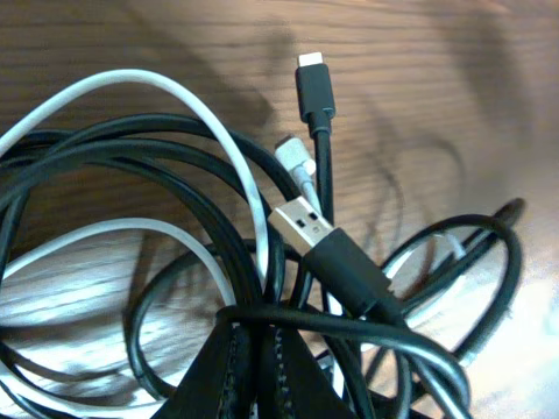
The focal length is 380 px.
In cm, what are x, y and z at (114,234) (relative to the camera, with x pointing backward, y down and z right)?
(-11.7, 0.8, -5.2)

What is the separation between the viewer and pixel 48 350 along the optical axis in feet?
0.37

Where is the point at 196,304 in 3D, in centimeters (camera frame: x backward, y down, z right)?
(-13.6, 3.5, -3.1)

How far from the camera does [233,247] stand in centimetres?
10.2

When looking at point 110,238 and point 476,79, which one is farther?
point 476,79

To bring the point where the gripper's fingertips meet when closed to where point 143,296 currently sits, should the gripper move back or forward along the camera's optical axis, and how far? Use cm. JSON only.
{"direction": "forward", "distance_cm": 2.8}

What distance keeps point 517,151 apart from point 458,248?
0.08m

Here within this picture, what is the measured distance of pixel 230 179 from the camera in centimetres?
10.9

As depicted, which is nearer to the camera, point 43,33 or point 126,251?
point 43,33

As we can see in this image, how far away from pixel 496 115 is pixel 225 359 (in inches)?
8.24

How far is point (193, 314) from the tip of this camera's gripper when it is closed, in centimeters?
4.8

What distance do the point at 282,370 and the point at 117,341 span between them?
0.08m

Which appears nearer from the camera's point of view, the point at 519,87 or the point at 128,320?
the point at 128,320

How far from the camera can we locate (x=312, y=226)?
95 mm

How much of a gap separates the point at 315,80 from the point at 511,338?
0.812 ft

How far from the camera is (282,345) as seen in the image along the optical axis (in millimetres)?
78

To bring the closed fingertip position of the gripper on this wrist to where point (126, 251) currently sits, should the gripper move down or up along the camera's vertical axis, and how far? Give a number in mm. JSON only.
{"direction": "up", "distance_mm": 20}

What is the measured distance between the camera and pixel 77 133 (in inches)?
3.77

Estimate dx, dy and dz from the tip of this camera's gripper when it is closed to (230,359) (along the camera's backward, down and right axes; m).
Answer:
(0.022, -0.005, -0.003)

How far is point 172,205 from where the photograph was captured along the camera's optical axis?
0.12 metres

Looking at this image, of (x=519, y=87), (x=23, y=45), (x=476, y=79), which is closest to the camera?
(x=23, y=45)

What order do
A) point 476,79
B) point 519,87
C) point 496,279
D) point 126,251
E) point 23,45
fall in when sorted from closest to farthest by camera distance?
point 23,45
point 126,251
point 476,79
point 519,87
point 496,279

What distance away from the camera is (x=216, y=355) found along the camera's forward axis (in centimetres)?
7.3

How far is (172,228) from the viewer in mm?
117

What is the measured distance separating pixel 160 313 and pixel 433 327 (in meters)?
0.16

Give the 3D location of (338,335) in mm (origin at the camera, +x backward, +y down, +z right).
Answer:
(-83, 28, 13)

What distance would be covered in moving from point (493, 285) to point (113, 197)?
229 mm
